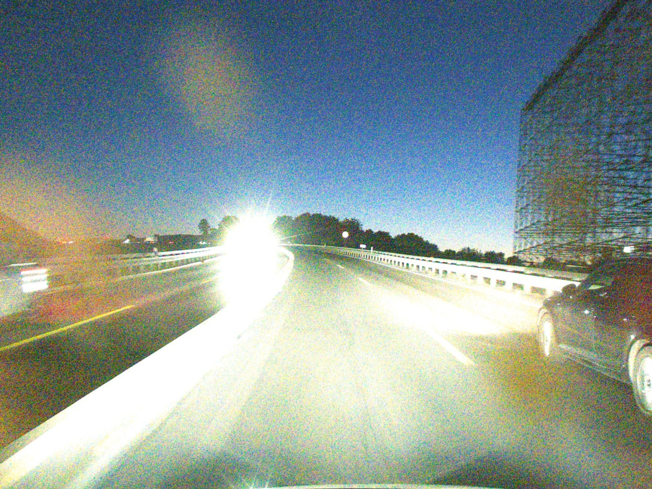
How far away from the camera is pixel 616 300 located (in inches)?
271

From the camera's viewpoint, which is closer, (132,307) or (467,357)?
(467,357)

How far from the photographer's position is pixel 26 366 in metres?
8.33

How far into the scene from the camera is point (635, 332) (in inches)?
243

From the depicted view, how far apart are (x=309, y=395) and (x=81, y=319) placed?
7908 millimetres

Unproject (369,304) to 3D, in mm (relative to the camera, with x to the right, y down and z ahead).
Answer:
(1131, 1473, 16855)

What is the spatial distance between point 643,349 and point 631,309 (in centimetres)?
48

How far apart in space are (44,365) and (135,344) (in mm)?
1853

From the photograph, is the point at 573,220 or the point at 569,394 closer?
the point at 569,394

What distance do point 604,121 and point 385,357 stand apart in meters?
39.7

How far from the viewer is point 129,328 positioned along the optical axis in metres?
11.9

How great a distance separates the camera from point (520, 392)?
6983mm

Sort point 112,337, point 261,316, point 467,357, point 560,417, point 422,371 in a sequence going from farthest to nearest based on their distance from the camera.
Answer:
point 261,316
point 112,337
point 467,357
point 422,371
point 560,417

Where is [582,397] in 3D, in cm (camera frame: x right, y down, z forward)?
(264, 151, 668)

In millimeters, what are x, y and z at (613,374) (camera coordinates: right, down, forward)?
(3004, 1294, 6774)

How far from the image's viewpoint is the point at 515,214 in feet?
216

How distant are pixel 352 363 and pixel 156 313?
7.03m

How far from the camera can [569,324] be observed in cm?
806

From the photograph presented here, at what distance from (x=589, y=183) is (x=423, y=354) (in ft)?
133

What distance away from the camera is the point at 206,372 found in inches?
300

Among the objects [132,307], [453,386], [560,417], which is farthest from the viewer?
[132,307]

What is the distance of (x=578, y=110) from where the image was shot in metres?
46.0

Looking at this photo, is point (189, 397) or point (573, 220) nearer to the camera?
point (189, 397)
